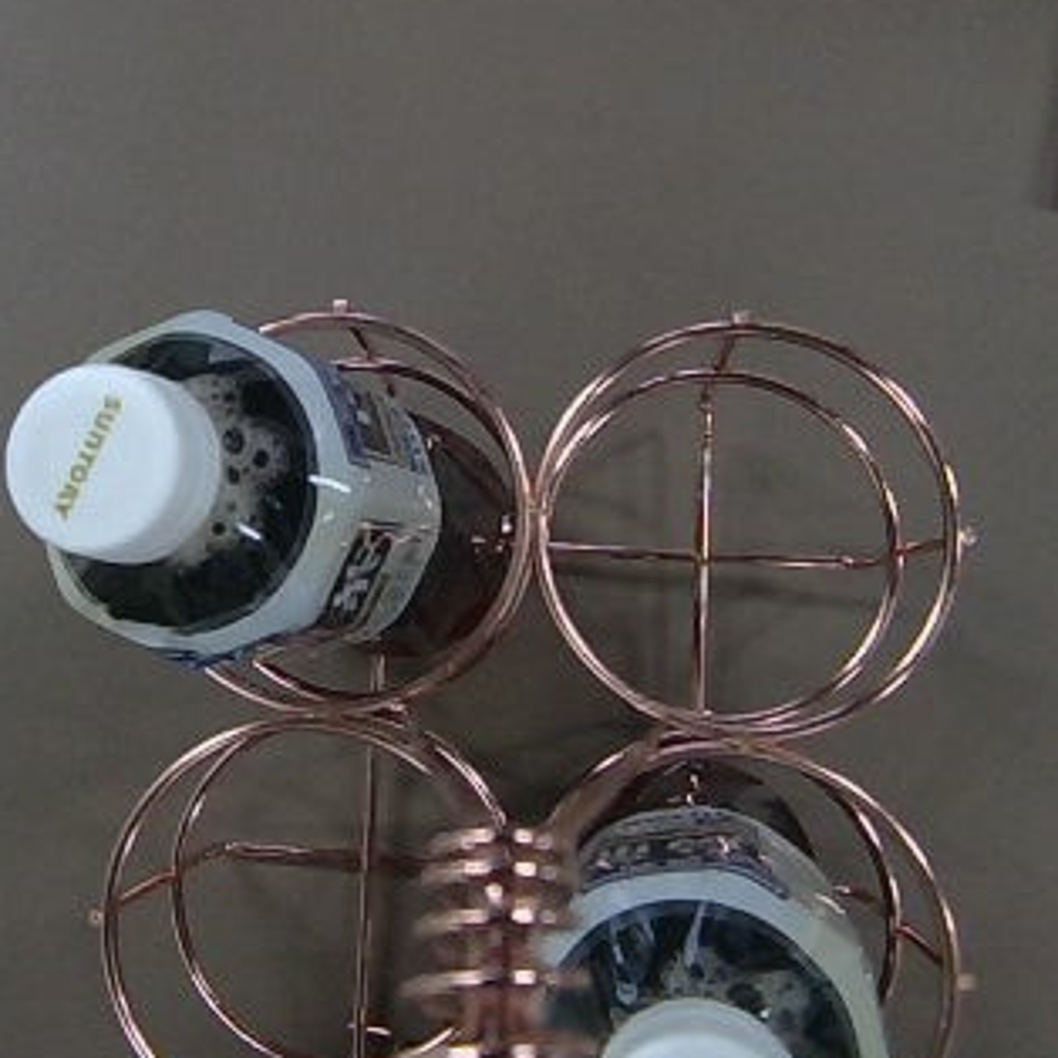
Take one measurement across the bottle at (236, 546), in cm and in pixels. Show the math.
True span ≈ 6.5 cm
Edges: (183, 660), (322, 364)
Apparent span = √((322 - 183)² + (660 - 364)²) = 327 px
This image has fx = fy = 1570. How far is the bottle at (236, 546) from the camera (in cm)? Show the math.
Distance from the camera = focal length · true span / apparent span = 1570 · 6.5 / 327 = 31.2 cm
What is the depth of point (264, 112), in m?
0.48
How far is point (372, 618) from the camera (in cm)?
36.2
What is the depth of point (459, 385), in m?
0.46
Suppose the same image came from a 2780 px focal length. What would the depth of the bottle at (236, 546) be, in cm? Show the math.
Distance from the camera = focal length · true span / apparent span = 2780 · 6.5 / 327 = 55.3 cm
